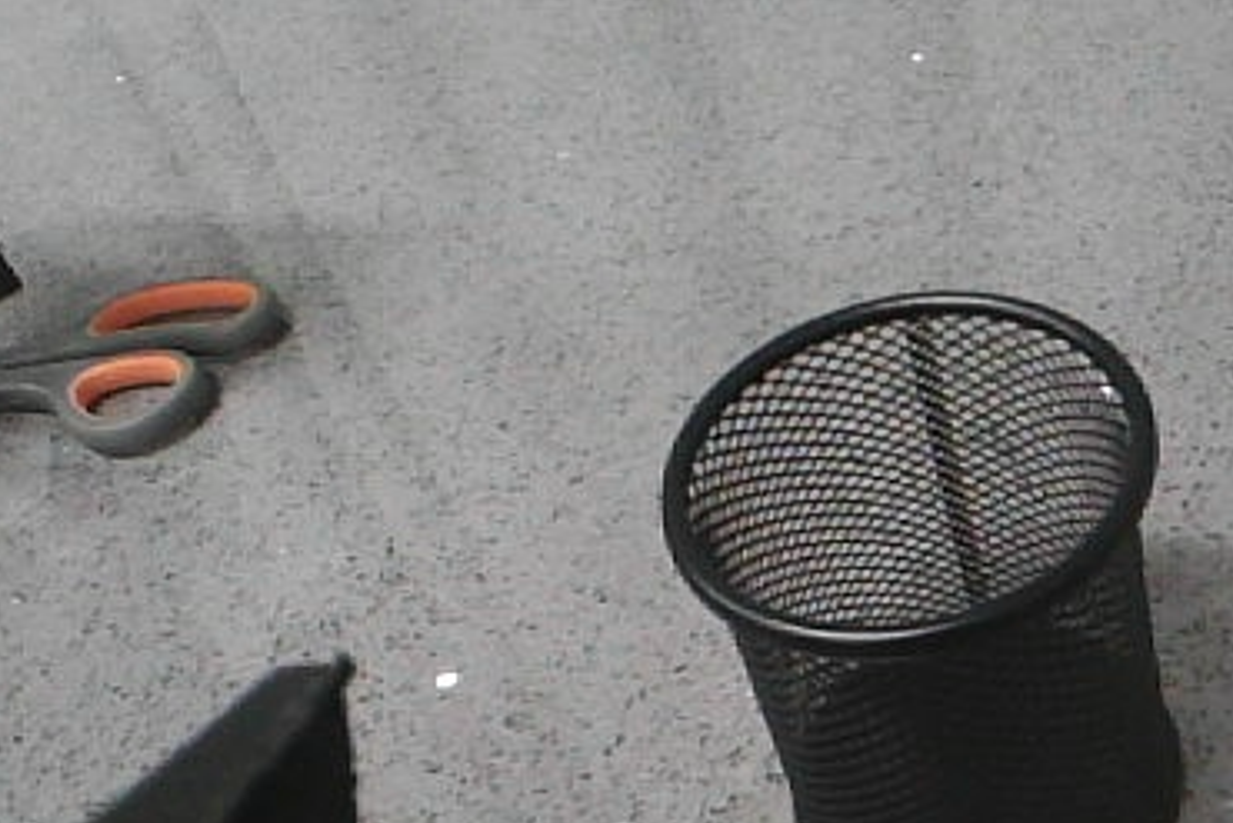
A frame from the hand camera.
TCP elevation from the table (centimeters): 19
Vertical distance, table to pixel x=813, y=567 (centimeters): 5
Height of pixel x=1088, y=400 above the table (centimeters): 9
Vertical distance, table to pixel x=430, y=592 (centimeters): 0
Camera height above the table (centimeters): 29
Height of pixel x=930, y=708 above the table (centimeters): 7
